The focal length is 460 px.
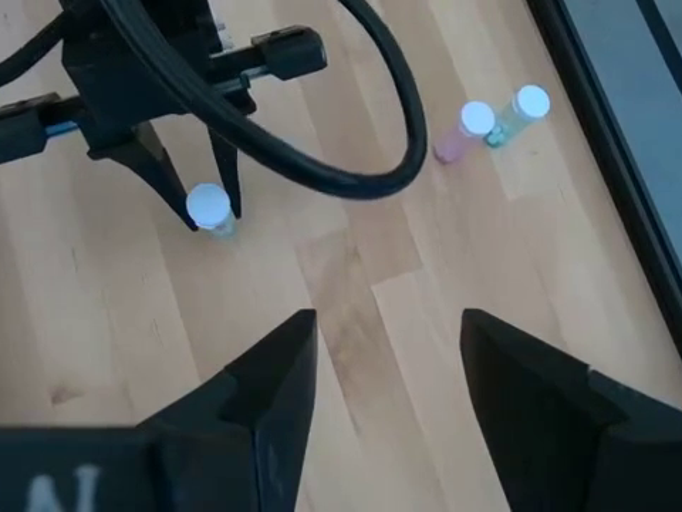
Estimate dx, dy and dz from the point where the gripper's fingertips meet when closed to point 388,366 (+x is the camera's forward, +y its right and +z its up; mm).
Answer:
(241, 26, -65)

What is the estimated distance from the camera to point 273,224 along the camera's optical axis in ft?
1.161

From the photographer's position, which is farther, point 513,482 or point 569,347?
point 569,347

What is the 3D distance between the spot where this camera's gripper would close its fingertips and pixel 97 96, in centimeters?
15.9

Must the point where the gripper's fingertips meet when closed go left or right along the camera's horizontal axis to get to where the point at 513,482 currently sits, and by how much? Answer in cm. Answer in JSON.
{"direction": "right", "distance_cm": 2.0}

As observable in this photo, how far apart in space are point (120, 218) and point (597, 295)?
394 mm

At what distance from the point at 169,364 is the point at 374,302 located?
15.6cm

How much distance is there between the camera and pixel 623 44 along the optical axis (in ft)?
5.054

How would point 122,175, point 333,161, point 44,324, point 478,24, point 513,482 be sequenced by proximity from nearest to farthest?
point 513,482
point 44,324
point 122,175
point 333,161
point 478,24

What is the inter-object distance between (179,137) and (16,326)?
0.573 ft

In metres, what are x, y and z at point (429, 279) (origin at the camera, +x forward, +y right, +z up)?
(0.370, 0.071, -0.019)

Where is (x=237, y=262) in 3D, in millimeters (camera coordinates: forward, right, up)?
(343, -77, -5)

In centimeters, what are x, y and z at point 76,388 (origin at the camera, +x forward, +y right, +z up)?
(30.6, -17.9, -8.9)

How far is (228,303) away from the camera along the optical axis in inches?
13.24

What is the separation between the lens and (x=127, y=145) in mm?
236

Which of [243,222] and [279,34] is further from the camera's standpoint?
[243,222]

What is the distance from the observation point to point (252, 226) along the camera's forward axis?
351mm

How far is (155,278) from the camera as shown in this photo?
1.082ft

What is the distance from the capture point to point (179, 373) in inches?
12.63

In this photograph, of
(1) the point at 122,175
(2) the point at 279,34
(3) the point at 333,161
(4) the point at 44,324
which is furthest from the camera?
(3) the point at 333,161

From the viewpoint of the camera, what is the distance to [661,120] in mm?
1508

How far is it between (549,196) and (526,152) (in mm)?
44

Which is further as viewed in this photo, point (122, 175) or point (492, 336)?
point (122, 175)

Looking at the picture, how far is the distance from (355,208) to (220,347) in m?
0.148

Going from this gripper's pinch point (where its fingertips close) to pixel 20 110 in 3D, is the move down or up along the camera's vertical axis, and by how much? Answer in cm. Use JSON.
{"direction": "up", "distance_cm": 8.9}

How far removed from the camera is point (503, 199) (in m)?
0.397

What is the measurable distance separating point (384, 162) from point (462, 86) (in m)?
0.109
